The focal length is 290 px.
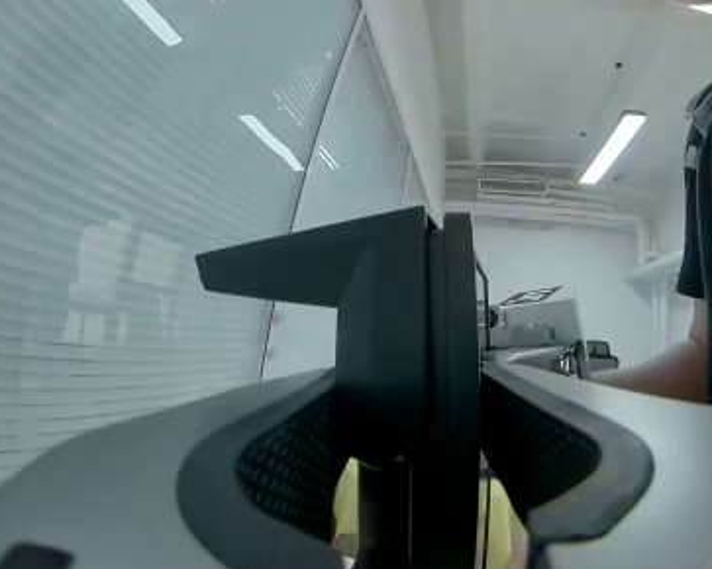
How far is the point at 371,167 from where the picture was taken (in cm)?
114.8

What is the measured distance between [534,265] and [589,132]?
4.809 ft

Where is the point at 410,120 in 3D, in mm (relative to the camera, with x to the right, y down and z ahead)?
(290, -924, 1483)

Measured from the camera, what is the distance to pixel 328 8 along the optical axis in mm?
675

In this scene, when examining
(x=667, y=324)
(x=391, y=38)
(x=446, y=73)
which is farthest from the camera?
(x=667, y=324)

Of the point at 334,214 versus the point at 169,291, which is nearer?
the point at 169,291

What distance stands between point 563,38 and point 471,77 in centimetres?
76.1

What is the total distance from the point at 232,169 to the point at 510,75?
7.252ft

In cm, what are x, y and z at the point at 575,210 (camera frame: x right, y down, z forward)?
(233.8, -71.7, 255.1)

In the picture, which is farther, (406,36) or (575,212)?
(575,212)

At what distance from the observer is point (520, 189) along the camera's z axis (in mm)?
2713

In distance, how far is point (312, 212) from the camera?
33.87 inches

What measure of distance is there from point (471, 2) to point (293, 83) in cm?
162.2

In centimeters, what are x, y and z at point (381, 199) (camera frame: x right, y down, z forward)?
(11.0, -38.7, 130.7)

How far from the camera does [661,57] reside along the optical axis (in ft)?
3.161

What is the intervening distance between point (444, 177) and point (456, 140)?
0.440 metres

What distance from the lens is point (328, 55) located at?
0.740 metres

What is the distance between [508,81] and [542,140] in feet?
2.511

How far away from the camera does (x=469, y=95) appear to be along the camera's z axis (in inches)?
77.65

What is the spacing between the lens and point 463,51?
1621mm

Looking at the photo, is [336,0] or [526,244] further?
[526,244]

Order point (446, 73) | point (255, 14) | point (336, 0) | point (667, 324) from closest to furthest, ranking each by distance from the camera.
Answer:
point (255, 14), point (336, 0), point (446, 73), point (667, 324)

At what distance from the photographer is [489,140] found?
240.1 centimetres
